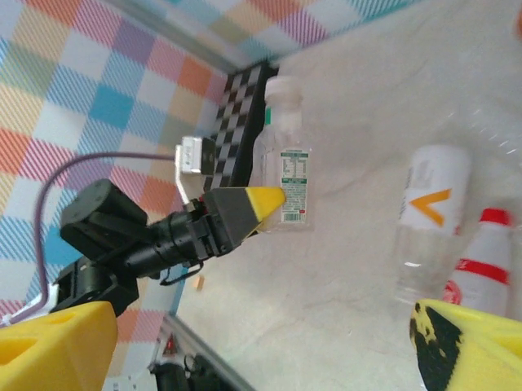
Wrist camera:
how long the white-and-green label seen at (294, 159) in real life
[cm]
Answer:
Along its longest axis, the white-and-green label seen at (294, 159) measures 7.3 centimeters.
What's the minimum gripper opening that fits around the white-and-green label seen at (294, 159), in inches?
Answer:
To grasp the white-and-green label seen at (294, 159), the gripper must open about 1.0 inches.
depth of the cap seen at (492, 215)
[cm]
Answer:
The cap seen at (492, 215) has a depth from the camera of 33.7 centimeters.
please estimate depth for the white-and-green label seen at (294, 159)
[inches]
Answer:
Relative to the camera, the white-and-green label seen at (294, 159) sits at a depth of 12.5 inches.
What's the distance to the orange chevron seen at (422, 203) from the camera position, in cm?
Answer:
The orange chevron seen at (422, 203) has a depth from the camera of 35.9 centimeters.
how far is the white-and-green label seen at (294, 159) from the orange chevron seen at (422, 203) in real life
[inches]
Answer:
Measured point to point, the orange chevron seen at (422, 203) and the white-and-green label seen at (294, 159) are 6.4 inches apart.
